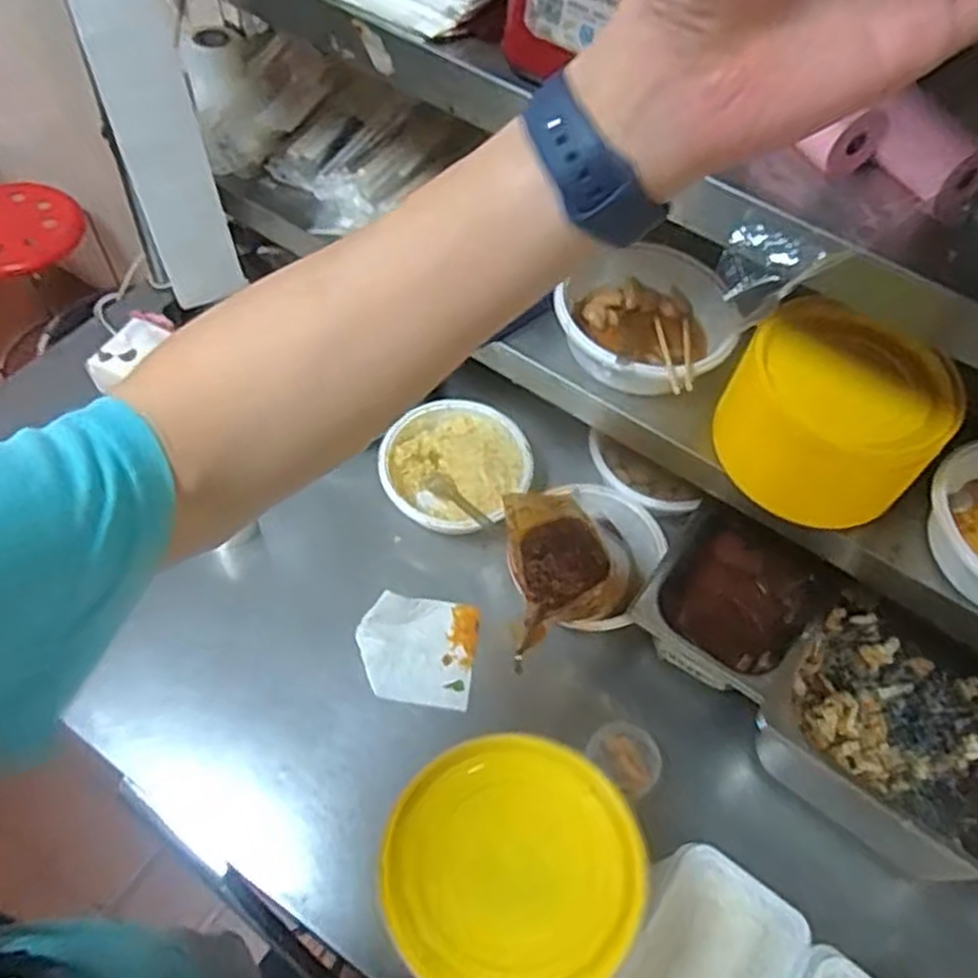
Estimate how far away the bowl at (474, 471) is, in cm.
94.5
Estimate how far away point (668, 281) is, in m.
0.726
